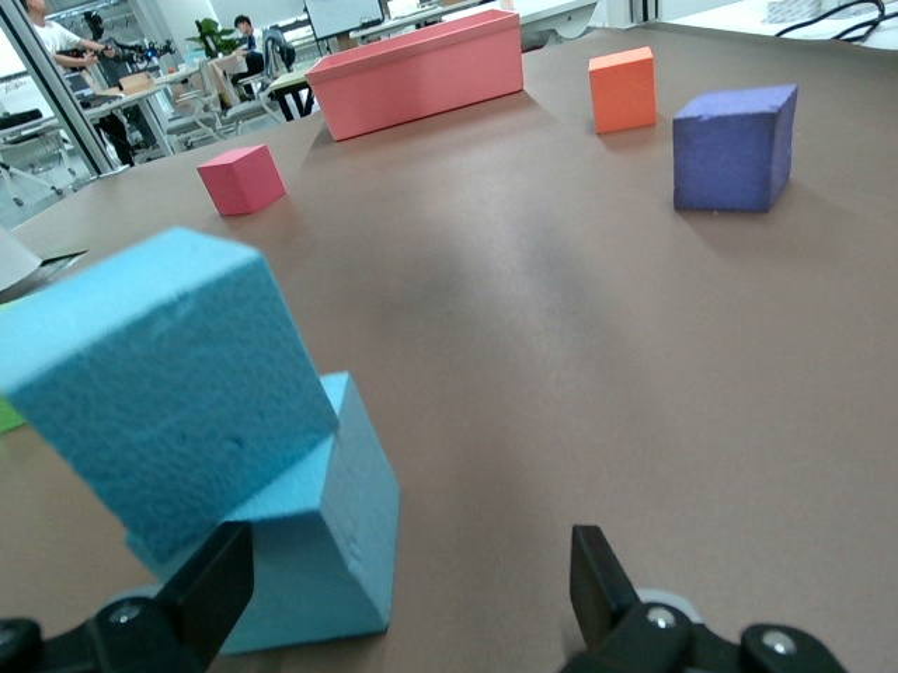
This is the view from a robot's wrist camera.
fingertip-to-blue block at (160, 368) distance (centimeters): 8.7
